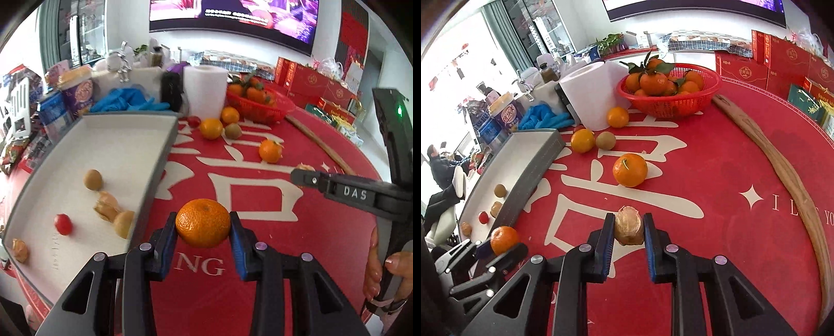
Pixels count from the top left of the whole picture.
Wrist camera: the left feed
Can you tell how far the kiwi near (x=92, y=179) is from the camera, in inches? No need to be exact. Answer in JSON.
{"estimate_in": 6}
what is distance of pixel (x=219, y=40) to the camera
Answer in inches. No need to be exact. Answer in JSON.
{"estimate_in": 50}
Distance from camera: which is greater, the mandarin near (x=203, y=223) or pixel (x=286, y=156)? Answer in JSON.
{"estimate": "pixel (x=286, y=156)"}
